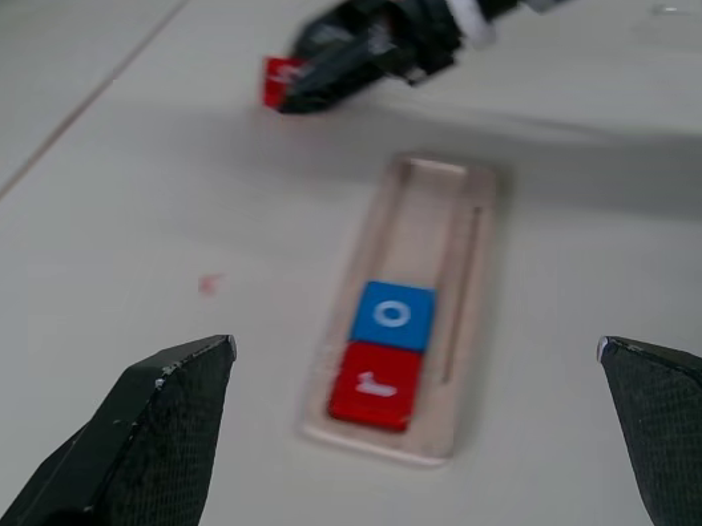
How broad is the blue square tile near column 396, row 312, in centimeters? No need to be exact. 3 cm
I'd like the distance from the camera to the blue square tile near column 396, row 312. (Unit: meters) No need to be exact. It's 0.22 m away.
